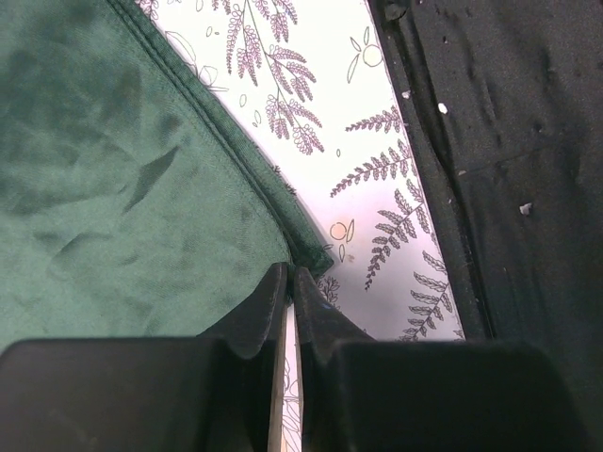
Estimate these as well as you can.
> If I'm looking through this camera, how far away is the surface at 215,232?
approx. 17.5 centimetres
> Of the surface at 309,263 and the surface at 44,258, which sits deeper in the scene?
the surface at 44,258
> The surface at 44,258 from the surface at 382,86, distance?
approx. 19.7 centimetres
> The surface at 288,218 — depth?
approx. 16.4 centimetres
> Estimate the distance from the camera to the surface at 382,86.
approx. 14.9 centimetres
